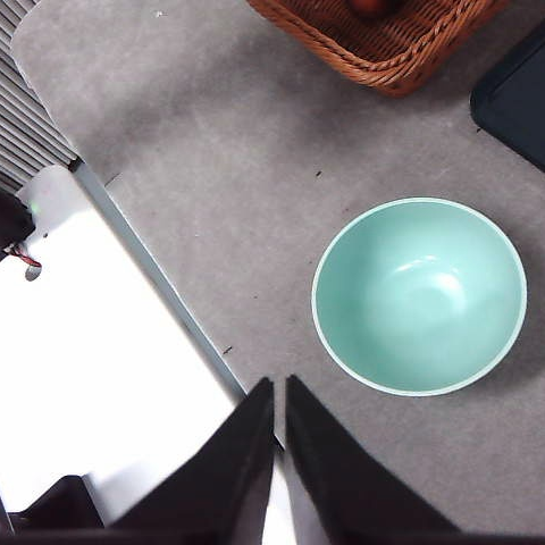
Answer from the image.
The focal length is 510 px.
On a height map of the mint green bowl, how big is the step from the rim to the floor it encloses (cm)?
5.7

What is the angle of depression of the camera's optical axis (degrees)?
60

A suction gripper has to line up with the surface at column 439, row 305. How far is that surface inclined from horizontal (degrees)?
3

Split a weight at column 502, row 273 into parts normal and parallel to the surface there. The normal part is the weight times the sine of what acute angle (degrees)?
16

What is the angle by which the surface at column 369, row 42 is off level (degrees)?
1

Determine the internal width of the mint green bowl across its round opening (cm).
11.2

